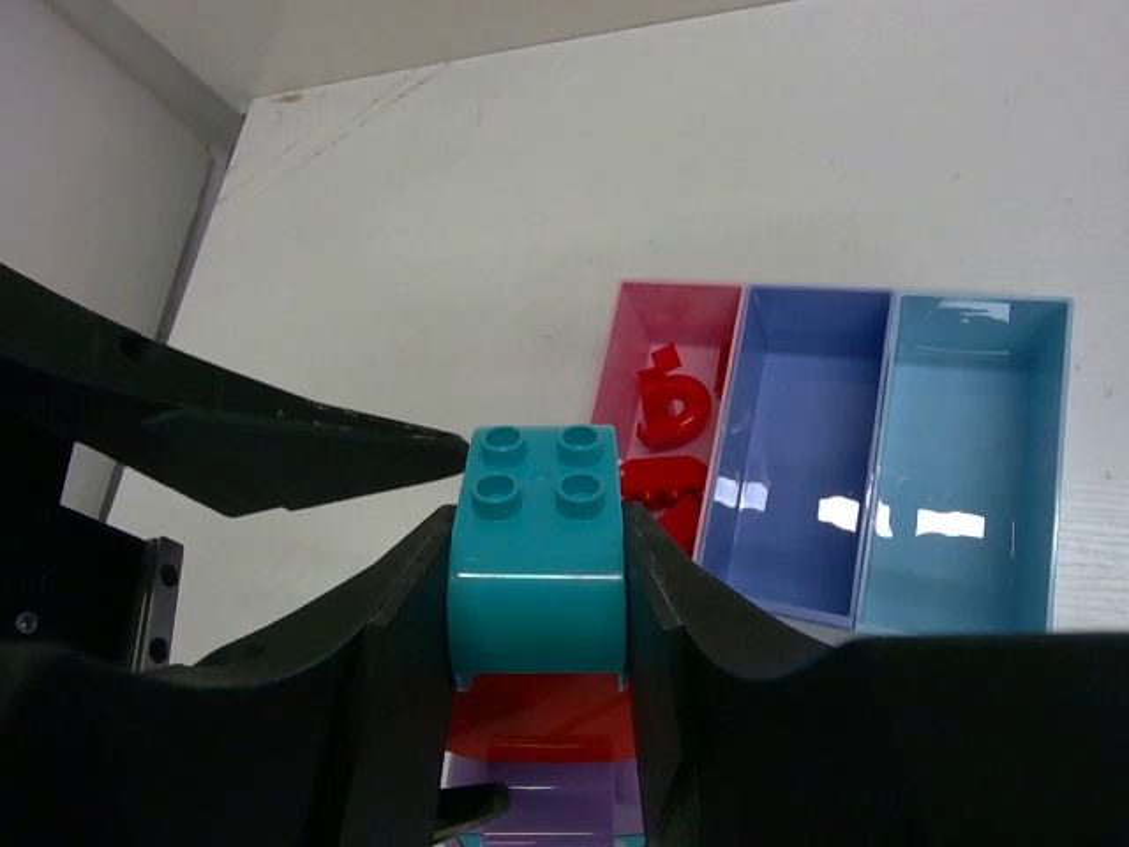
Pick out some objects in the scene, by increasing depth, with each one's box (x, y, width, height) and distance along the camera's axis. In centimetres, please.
- red plastic toy: [448, 674, 187, 88], 16.4 cm
- purple plastic bin: [446, 755, 196, 92], 16.9 cm
- light blue plastic bin: [857, 296, 214, 337], 36.0 cm
- blue plastic bin: [699, 286, 194, 342], 39.6 cm
- red plastic toy: [619, 455, 88, 55], 39.8 cm
- pink plastic bin: [591, 281, 153, 194], 41.9 cm
- red plastic toy: [637, 374, 76, 76], 43.8 cm
- red plastic toy: [637, 344, 46, 39], 44.9 cm

